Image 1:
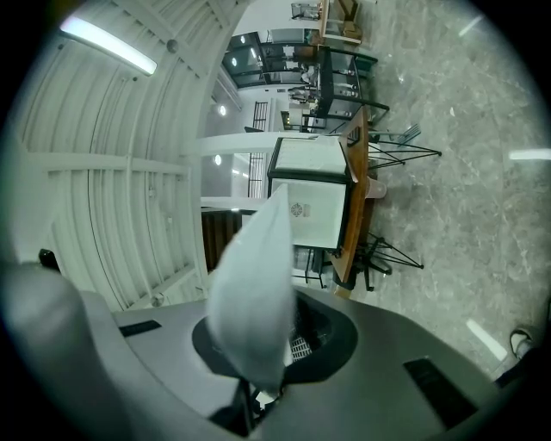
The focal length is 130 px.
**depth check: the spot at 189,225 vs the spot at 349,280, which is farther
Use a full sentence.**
As for the spot at 189,225 and the spot at 349,280, the farther away is the spot at 189,225.

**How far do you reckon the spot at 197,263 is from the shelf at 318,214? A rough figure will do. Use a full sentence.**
A string stretched from the spot at 197,263 to the shelf at 318,214 would measure 2.1 m.

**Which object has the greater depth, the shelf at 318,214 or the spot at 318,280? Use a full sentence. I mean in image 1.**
Of the shelf at 318,214 and the spot at 318,280, the one with the larger depth is the spot at 318,280.

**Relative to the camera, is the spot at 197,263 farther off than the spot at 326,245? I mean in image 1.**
Yes.

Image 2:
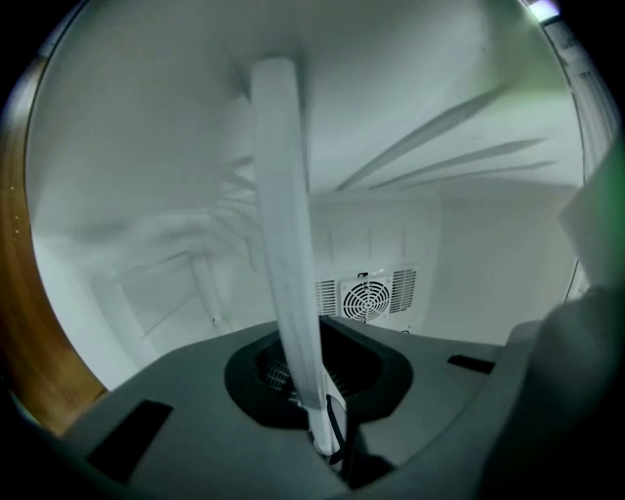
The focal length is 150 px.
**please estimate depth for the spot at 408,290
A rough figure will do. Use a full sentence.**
Measured from the camera, the spot at 408,290 is 0.2 m away.

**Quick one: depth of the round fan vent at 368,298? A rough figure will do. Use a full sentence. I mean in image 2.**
The camera is separated from the round fan vent at 368,298 by 0.2 m.

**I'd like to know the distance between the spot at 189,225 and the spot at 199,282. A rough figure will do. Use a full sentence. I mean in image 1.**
The distance from the spot at 189,225 to the spot at 199,282 is 1.1 m.

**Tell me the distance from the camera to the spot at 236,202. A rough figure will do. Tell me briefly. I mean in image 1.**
The depth of the spot at 236,202 is 2.2 m.

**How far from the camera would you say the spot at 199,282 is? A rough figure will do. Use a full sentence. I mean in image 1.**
The spot at 199,282 appears at a camera distance of 2.1 m.

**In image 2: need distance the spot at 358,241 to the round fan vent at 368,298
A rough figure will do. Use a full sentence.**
The distance separating the spot at 358,241 and the round fan vent at 368,298 is roughly 0.1 m.

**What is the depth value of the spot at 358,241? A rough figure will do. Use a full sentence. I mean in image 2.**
The range from the camera to the spot at 358,241 is 0.2 m.

